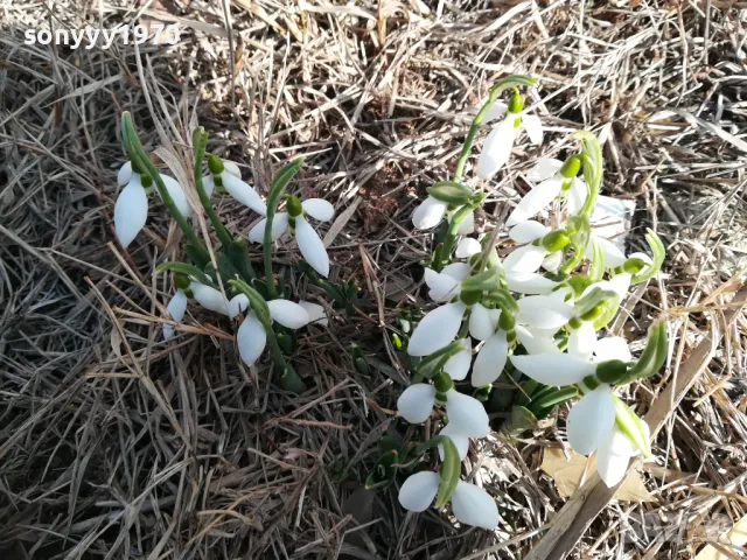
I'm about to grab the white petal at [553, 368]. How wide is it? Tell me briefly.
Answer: 1.0 cm, roughly.
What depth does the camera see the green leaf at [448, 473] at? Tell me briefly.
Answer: Estimated at 28.6 cm.
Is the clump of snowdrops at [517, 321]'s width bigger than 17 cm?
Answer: No
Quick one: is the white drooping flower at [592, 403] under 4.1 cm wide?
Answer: Yes
